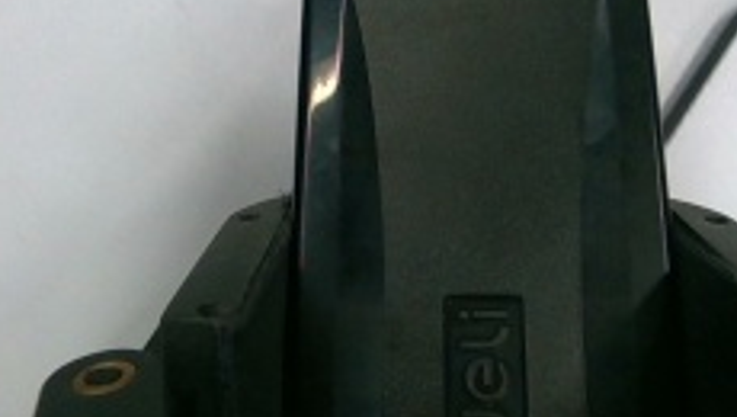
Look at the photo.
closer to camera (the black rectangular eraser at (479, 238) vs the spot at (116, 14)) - the black rectangular eraser at (479, 238)
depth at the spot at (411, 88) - 3.4 inches
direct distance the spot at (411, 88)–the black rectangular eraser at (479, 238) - 0.8 inches
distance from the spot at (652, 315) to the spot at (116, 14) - 6.4 inches
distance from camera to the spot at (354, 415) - 3.0 inches
